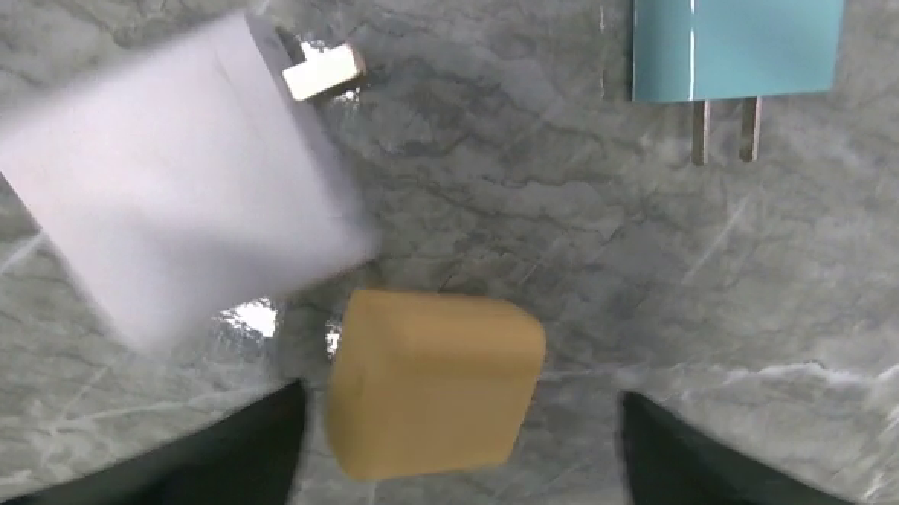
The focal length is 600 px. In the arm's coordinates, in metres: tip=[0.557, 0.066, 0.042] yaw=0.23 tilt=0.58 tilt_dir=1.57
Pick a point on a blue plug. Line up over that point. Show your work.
Blue plug: pixel (748, 29)
Spot straight below the gripper: (462, 401)
Error right in the image: about 0.059 m
Error up in the image: about 0.086 m
Image right, in the arm's axes = (cos(yaw), sin(yaw)) = (cos(0.23), sin(0.23)) = (0.974, 0.228)
Image up, in the arm's axes = (-sin(yaw), cos(yaw)) = (-0.228, 0.974)
Move = error right * image right + error up * image up = 0.059 * (0.974, 0.228) + 0.086 * (-0.228, 0.974) = (0.038, 0.097) m
New position = tip + move = (0.557, 0.066) + (0.038, 0.097) = (0.595, 0.163) m
Length of the move = sqrt(0.038^2 + 0.097^2) = 0.104 m
Lined up before moving (within 0.02 m)? 0.104 >= 0.02, so no
